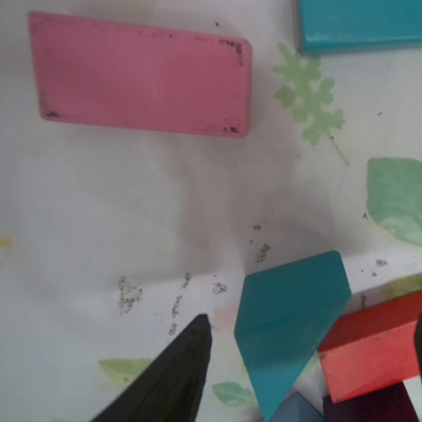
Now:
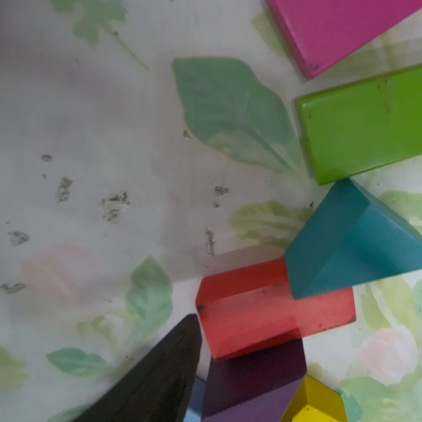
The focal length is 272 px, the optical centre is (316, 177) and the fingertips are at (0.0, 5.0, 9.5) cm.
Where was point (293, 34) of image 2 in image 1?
out of view
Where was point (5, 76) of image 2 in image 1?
[244, 166]
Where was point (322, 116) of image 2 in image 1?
out of view
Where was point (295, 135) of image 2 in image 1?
out of view
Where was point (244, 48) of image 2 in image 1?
out of view
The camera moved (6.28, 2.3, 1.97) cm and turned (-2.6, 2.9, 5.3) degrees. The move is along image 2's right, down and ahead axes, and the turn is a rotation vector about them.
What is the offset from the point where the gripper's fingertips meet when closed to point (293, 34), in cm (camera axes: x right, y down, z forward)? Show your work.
Match in image 1: out of view, so can't triangulate
Depth by eye: about 8.3 cm
Right of the camera: about -0.7 cm
Down from the camera: about -4.1 cm
Offset = (right, down, depth) - fingertips = (-0.7, -4.1, 8.3) - (0.0, 5.0, 9.5) = (-0.7, -9.1, -1.2) cm
Between the fingers? no
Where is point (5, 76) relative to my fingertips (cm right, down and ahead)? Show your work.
Match in image 1: (244, 166)
Lens distortion: small
Without the rotation = (244, 166) rotated by (2.6, -2.9, -5.3) degrees = (228, 161)
Shift in x = 228 - 5 = 223 px
Pixels from centre = 228 - 316 = -88 px
Depth = (focal length * move right - pixels from centre * move ahead) / shift = (272 * 6.28 - (-88) * 1.97) / 223 = (1708.16 - (-173.36)) / 223 = 1881.52 / 223 = 8.4 cm
Right of the camera: about -9.7 cm
Down from the camera: about -2.9 cm
Offset = (right, down, depth) - fingertips = (-9.7, -2.9, 8.4) - (0.0, 5.0, 9.5) = (-9.7, -7.9, -1.1) cm
Between the fingers? no
